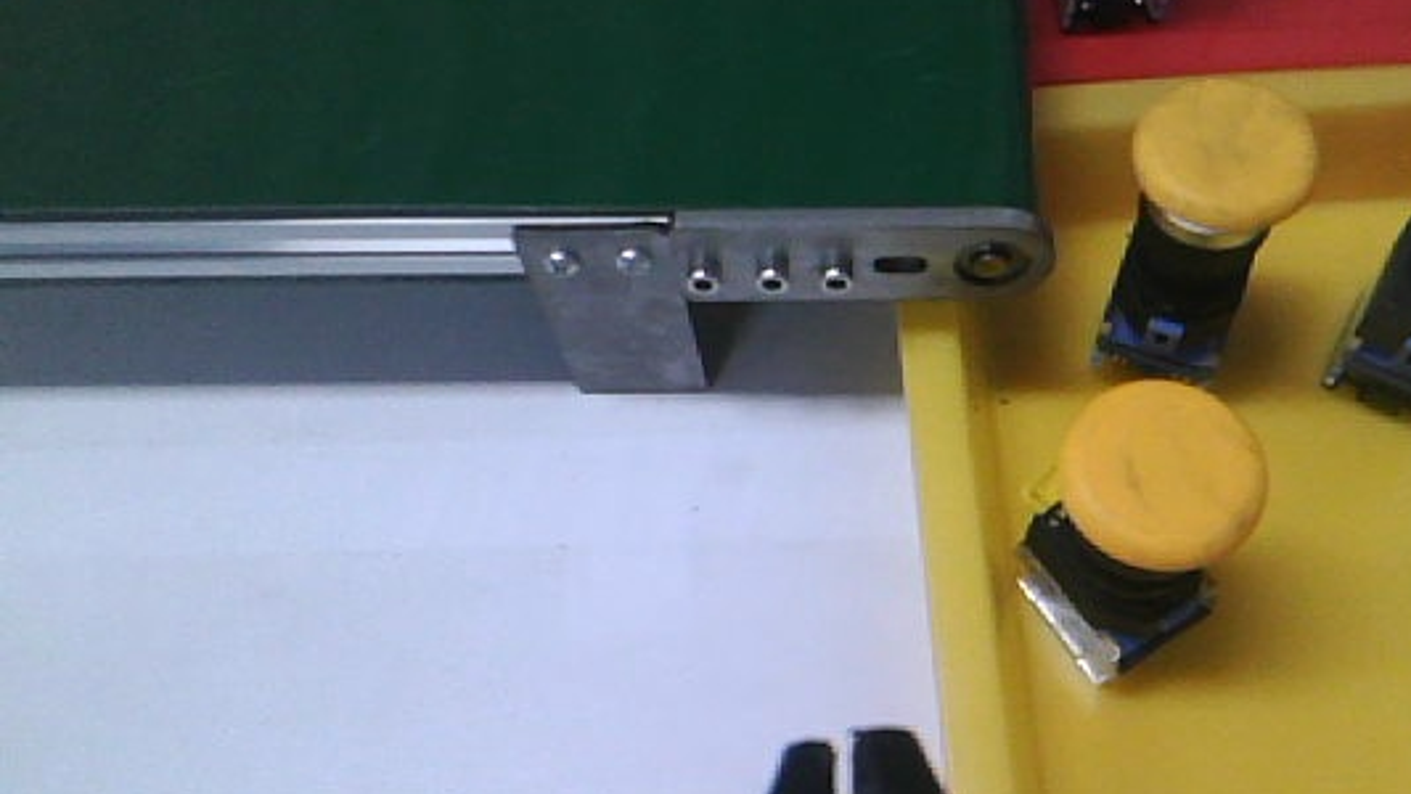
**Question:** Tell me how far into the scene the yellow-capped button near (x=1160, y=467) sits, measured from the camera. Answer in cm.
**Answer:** About 23.9 cm

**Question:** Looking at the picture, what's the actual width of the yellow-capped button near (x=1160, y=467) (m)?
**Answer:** About 0.037 m

